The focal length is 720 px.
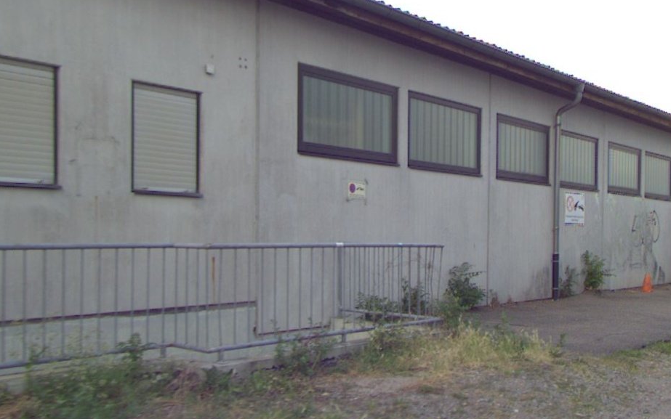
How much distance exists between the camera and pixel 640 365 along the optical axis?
7.00 meters

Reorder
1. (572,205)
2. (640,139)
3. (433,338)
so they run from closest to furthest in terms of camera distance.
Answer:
(433,338)
(572,205)
(640,139)

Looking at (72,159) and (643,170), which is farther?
(643,170)

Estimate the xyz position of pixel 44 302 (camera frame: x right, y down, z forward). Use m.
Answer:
(-2.45, 0.75, 6.02)

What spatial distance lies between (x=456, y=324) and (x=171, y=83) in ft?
12.4

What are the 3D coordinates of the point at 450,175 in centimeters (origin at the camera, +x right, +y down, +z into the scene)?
(168, -48, 1062)

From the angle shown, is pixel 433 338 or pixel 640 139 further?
pixel 640 139

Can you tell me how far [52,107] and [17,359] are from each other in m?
2.08

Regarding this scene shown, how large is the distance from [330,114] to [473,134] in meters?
3.22

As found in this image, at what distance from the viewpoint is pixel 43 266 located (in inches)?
238

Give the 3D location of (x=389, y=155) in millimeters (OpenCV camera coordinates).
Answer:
(701, -682, 9574)

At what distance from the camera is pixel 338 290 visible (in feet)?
29.0

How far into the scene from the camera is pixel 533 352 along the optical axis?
6.71 meters

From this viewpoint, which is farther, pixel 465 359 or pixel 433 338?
pixel 433 338

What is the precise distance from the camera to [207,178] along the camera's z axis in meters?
7.41

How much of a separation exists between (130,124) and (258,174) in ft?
5.36

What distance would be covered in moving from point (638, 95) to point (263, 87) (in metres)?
9.52

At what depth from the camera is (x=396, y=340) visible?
6.71m

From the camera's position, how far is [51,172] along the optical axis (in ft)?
20.5

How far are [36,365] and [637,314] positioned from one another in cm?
823

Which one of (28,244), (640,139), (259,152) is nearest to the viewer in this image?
(28,244)

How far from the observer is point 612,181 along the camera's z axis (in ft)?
49.1

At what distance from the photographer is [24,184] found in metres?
6.02
